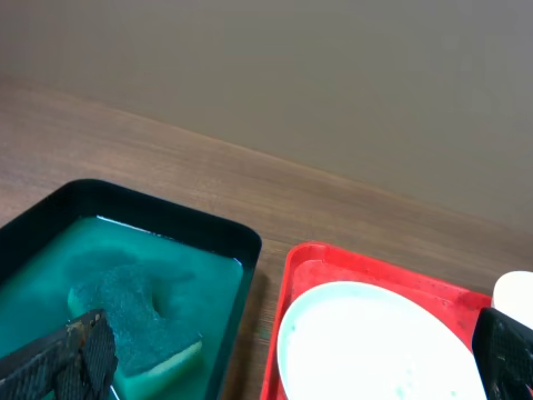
1. How far must the end effector move forward until its tips are level with the tray at (320, 265) (cm)? Reply in plain English.
Roughly 26 centimetres ahead of the tips.
2. distance left right from fingers to the tray at (320, 265) (cm)? Reply in plain English.
3 centimetres right, approximately.
